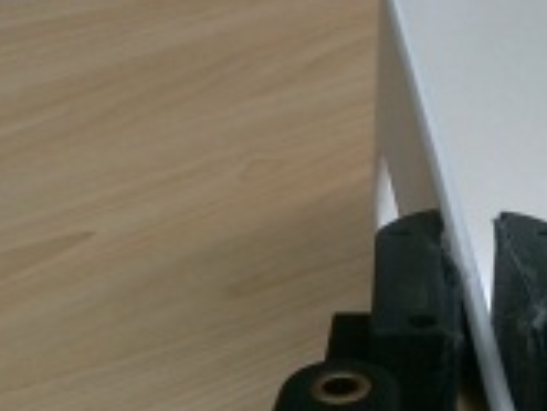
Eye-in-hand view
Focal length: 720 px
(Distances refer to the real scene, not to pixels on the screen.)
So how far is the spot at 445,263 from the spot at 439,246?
0.4 cm
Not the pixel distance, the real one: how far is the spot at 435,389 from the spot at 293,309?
18.9 cm
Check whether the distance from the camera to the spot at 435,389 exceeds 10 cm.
No
